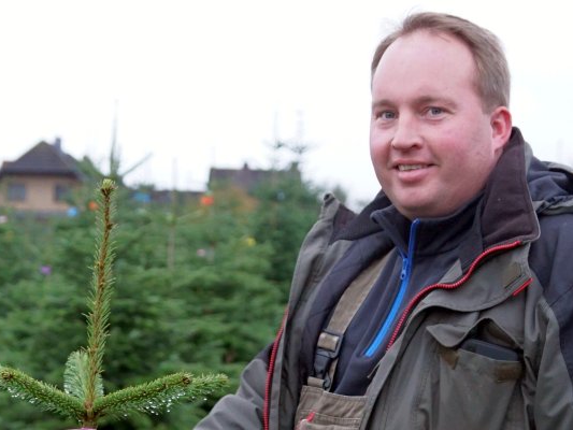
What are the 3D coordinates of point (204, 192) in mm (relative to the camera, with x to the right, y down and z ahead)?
(-1358, -366, 15266)

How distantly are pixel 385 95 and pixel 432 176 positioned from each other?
0.25 m

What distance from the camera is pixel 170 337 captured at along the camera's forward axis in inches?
267

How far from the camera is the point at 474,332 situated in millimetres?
2171

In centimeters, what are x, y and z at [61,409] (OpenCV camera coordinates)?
(-42, 36, 171)

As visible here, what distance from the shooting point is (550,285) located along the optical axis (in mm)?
2124

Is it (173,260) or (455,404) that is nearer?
(455,404)

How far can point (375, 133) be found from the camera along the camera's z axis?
2519 millimetres

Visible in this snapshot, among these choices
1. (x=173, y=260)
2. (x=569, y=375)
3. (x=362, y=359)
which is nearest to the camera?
(x=569, y=375)

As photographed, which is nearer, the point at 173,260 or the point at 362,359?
the point at 362,359

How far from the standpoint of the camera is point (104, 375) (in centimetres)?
656

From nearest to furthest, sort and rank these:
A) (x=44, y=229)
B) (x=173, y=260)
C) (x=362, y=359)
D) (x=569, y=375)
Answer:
(x=569, y=375)
(x=362, y=359)
(x=173, y=260)
(x=44, y=229)

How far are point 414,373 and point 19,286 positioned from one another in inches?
267

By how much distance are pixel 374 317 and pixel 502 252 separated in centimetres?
45

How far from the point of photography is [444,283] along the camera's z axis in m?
2.25

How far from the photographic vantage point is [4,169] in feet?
166

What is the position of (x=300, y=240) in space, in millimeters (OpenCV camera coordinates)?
(178, 325, 11899)

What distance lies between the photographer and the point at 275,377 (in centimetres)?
266

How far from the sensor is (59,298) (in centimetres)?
645

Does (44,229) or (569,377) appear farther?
(44,229)

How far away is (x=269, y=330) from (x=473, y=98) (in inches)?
269

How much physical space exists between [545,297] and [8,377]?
1194mm

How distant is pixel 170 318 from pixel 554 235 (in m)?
5.53
